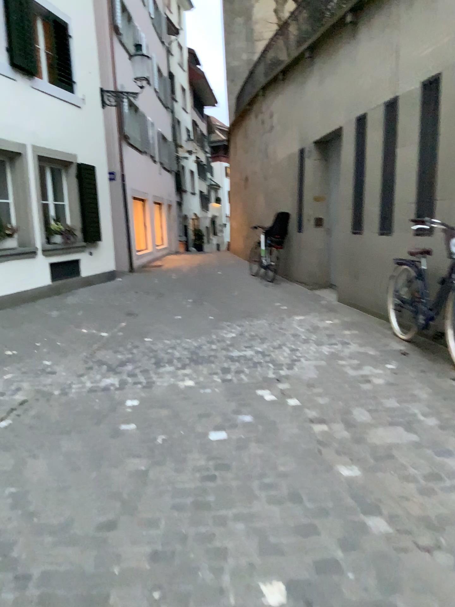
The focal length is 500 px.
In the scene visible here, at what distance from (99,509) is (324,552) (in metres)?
1.06

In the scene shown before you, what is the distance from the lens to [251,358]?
4.73 metres

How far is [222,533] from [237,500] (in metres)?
0.25

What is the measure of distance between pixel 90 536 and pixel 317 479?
108 centimetres

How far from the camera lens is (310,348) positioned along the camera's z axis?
4871 millimetres

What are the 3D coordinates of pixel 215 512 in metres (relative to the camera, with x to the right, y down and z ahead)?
(-0.05, 0.96, 2.24)

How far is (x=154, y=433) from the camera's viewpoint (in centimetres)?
318

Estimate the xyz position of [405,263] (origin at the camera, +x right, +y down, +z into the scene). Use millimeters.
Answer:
(1627, -306, 4566)

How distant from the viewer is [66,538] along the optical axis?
2141 millimetres

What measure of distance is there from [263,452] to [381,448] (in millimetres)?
643

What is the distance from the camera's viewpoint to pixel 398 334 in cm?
472

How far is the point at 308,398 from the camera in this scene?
3570 millimetres

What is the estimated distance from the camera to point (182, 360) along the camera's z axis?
4.86m

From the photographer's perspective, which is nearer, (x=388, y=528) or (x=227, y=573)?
(x=227, y=573)

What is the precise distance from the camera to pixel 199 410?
11.5 feet

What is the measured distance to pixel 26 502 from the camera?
2471 mm

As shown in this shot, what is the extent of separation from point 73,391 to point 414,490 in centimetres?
285

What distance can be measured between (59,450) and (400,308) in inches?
124

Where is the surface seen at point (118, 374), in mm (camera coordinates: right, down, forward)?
(-977, 704, 4539)
